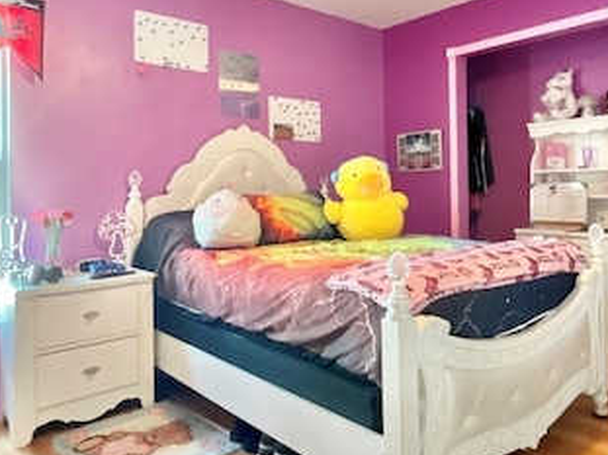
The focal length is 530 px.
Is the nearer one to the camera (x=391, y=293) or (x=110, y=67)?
(x=391, y=293)

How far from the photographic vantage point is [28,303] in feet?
8.05

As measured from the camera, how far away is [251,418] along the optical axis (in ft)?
7.20

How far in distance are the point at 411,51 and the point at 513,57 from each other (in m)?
0.82

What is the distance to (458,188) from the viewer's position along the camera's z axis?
3819mm

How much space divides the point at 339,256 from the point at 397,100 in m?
2.13

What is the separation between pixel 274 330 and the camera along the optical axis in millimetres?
2059

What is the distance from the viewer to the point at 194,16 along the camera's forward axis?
3.29 meters

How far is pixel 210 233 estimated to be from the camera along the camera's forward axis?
2848 millimetres

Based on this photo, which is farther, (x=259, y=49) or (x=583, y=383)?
(x=259, y=49)

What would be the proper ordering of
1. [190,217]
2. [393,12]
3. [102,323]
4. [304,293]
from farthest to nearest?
[393,12]
[190,217]
[102,323]
[304,293]

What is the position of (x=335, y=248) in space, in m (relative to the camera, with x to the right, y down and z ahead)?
(0.19, 0.10, 2.87)

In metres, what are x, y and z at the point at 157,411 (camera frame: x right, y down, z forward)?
(-0.68, 0.87, 2.76)

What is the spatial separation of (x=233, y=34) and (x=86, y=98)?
1.03 meters

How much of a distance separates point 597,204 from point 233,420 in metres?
2.85

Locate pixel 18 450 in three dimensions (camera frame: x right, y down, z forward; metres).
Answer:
(-1.15, 0.90, 2.46)

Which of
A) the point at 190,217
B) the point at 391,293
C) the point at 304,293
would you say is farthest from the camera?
the point at 190,217

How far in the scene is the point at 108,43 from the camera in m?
3.00

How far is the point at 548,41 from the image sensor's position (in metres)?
3.69

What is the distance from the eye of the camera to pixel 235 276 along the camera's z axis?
2.36m

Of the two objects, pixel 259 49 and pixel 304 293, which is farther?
pixel 259 49

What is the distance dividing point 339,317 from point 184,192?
6.06ft

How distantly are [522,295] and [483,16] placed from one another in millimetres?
2356
